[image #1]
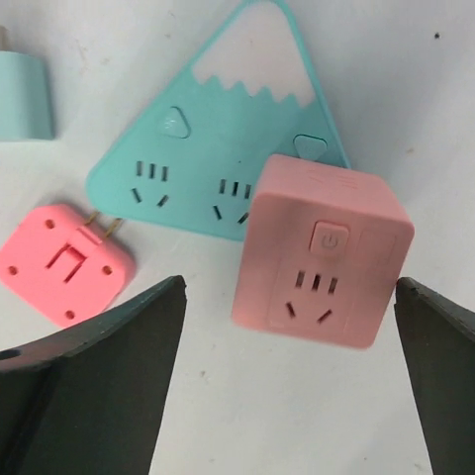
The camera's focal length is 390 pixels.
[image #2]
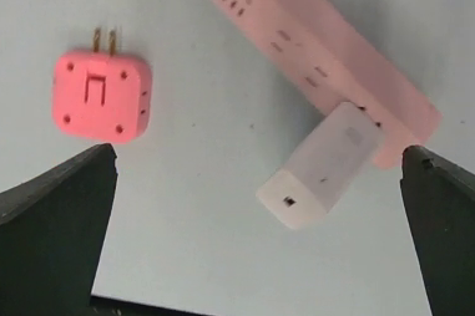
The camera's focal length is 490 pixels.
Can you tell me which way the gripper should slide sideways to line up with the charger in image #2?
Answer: Right.
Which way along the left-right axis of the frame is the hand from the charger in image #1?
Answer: Right.
